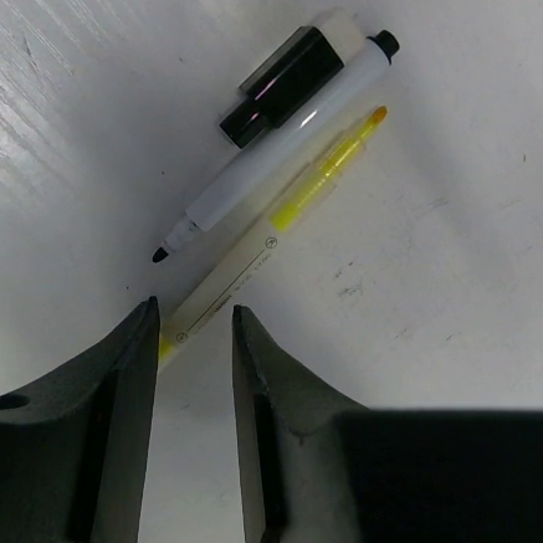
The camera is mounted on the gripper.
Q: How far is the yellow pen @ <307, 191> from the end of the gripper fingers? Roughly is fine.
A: Roughly 5 centimetres.
